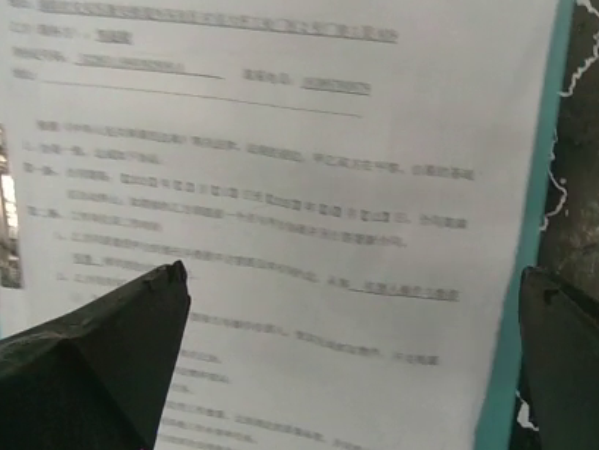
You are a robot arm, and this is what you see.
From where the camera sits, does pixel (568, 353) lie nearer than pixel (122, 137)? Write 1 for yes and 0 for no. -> 1
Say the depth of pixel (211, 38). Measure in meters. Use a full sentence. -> Pixel (211, 38) has a depth from the camera of 0.219 meters.
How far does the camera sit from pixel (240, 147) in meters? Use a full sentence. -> From the viewpoint of this photo, pixel (240, 147) is 0.228 meters away.
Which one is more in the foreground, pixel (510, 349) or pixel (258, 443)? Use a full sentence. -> Of pixel (510, 349) and pixel (258, 443), the one in front from the camera's view is pixel (510, 349).
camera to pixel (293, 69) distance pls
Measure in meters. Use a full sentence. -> The picture puts pixel (293, 69) at a depth of 0.214 meters.
